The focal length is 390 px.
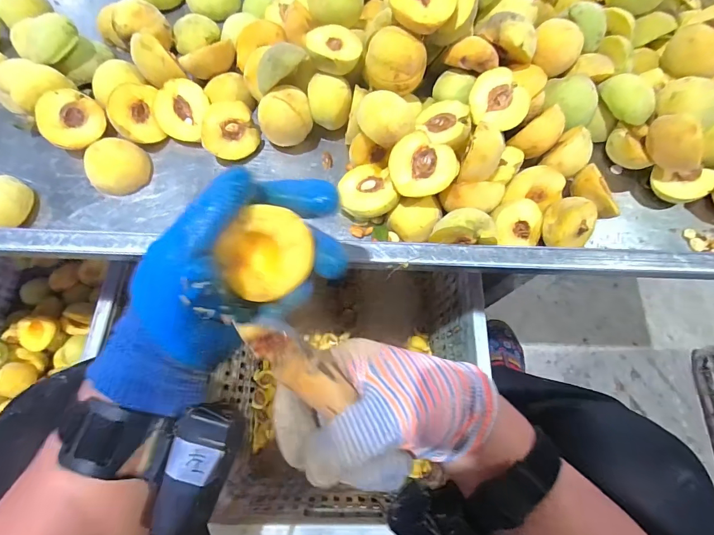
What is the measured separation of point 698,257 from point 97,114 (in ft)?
2.010

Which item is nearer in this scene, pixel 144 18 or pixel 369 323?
pixel 144 18

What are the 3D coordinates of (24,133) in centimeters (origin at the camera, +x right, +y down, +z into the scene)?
(-35.7, -14.4, 41.5)

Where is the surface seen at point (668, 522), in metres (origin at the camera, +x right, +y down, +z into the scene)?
(0.210, 0.173, 0.261)

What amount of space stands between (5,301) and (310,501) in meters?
0.671

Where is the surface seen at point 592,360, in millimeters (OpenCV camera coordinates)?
(457, 181, 750)

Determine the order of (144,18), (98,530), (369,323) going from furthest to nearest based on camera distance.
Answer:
(369,323), (144,18), (98,530)

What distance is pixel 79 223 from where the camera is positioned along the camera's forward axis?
1.286 feet

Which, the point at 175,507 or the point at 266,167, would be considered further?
the point at 266,167

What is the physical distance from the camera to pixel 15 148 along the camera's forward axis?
41.6 cm

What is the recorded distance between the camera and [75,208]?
1.293 feet

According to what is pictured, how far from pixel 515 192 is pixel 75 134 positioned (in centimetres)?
45.0

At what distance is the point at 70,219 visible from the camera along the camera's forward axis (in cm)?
39.2

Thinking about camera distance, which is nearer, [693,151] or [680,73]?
[693,151]

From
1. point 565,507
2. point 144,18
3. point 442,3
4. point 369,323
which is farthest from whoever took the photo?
point 369,323

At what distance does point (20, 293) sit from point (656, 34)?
1090 millimetres

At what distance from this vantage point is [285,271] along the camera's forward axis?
231 mm

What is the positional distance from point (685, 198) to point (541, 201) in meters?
0.160

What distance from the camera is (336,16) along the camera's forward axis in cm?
41.4

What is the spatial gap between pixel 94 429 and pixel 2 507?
2.55 inches

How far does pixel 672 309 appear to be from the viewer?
2.633 feet

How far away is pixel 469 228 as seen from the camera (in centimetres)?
33.4

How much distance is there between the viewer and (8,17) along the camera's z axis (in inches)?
18.02
